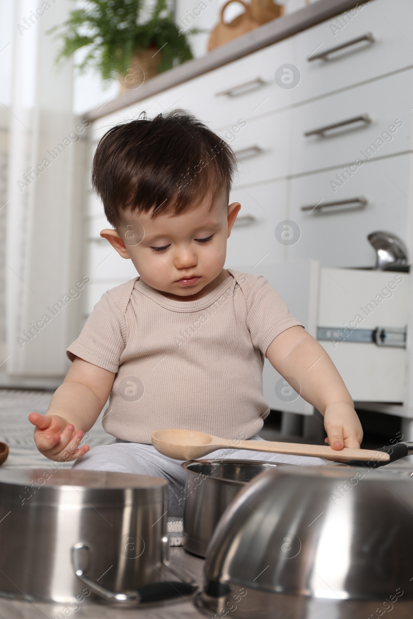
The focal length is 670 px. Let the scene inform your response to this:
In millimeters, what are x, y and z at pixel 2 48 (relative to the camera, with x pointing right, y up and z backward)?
(-791, 1016, -2596)

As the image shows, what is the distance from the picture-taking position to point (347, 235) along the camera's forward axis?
1.46 metres

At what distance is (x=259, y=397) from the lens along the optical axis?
85 cm

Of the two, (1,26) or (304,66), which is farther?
(1,26)

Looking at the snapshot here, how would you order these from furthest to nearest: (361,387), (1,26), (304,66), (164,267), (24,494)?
(1,26) > (304,66) > (361,387) > (164,267) > (24,494)

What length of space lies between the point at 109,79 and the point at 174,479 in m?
2.18

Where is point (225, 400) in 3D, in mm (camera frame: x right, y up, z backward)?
(24, -112, -819)

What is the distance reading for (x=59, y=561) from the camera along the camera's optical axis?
453 millimetres

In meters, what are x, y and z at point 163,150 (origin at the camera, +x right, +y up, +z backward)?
(-0.05, 0.19, -0.79)

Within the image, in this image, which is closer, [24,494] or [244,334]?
[24,494]

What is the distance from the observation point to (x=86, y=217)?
8.78ft

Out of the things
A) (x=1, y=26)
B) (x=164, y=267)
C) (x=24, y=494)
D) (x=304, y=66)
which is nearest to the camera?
(x=24, y=494)

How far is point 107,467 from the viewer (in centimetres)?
65

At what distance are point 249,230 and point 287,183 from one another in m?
0.17

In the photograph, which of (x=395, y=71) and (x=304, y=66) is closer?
(x=395, y=71)

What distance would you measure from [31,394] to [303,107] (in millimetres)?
1437

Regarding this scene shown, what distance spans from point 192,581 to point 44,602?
0.11 metres

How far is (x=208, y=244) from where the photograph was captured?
2.54 feet

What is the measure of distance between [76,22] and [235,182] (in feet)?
3.86

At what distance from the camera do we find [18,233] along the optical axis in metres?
2.60

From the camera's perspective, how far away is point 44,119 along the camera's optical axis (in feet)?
8.72

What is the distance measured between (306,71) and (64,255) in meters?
1.38

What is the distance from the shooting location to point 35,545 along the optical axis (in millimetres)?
455
